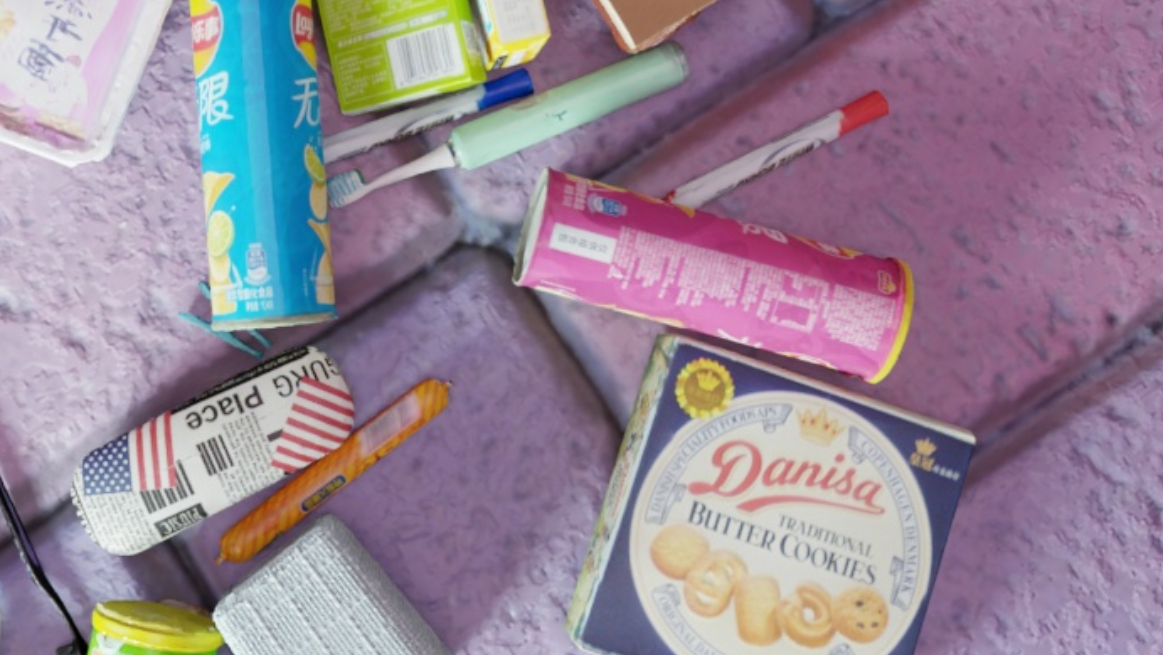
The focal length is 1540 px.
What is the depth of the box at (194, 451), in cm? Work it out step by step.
Opposite edges: (79, 517), (347, 384)
Real size across the view ≈ 16.7 cm
Size in the image = √((347 − 79)² + (517 − 384)²) = 299 px
Distance from the camera = focal length × real size / size in the image = 1540 × 16.7 / 299 = 86.0 cm
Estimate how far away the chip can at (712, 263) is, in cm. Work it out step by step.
Opposite edges: (526, 220), (909, 328)
Real size across the view ≈ 22.3 cm
Size in the image = √((909 − 526)² + (328 − 220)²) = 398 px
Distance from the camera = focal length × real size / size in the image = 1540 × 22.3 / 398 = 86.3 cm
